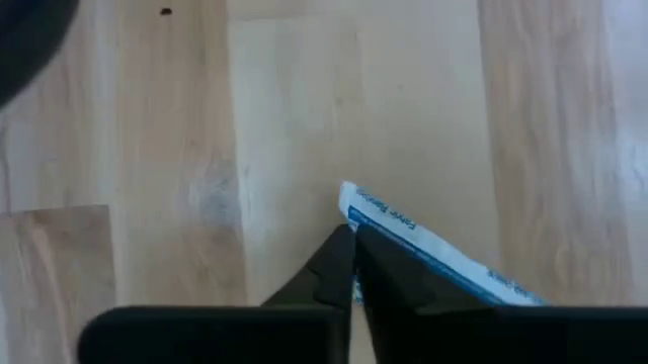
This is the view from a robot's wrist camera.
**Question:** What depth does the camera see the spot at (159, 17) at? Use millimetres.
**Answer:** 99 mm.

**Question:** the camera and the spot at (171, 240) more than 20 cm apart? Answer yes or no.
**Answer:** no

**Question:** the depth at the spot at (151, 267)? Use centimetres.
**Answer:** It's about 10.1 cm away.

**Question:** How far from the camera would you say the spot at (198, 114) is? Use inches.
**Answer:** That's 3.9 in.

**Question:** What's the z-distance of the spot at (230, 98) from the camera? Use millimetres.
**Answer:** It's roughly 100 mm from the lens.

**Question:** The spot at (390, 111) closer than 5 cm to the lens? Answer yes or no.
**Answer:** no

